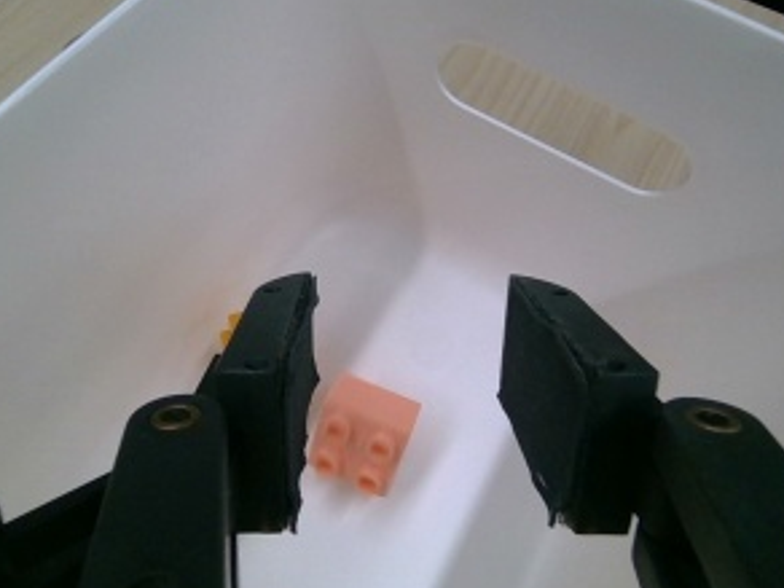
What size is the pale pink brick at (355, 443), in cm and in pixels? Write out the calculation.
Actual span ~ 3.7 cm
Endpoints: (341, 478), (380, 387)
Span in pixels = sqrt((380 - 341)**2 + (478 - 387)**2) = 99 px
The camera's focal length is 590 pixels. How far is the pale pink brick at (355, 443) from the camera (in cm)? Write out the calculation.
Depth = focal length * actual span / span in pixels = 590 * 3.7 / 99 = 22.1 cm
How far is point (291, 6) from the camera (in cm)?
16.9
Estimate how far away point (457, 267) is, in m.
0.262
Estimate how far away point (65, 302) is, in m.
0.156
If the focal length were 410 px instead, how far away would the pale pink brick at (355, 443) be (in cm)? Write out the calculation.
Depth = focal length * actual span / span in pixels = 410 * 3.7 / 99 = 15.3 cm
